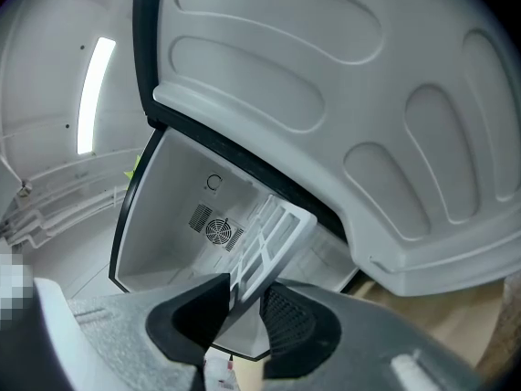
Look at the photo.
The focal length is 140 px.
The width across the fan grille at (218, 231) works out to 3.1 in.
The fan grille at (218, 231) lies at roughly 16.6 in from the camera.
